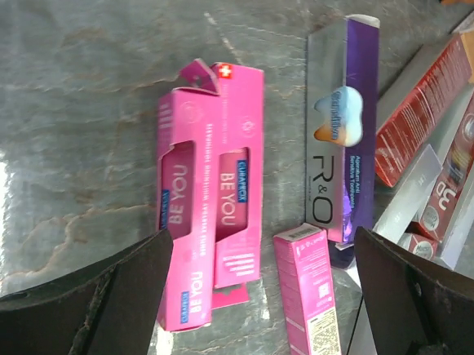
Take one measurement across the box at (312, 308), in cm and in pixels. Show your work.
Actual span ≈ 4.8 cm
Endpoints: (284, 312), (335, 305)
Span in pixels = sqrt((335 - 284)^2 + (312 - 305)^2) = 51 px
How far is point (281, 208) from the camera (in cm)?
29.5
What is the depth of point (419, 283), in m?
0.087
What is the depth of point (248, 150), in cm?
23.5
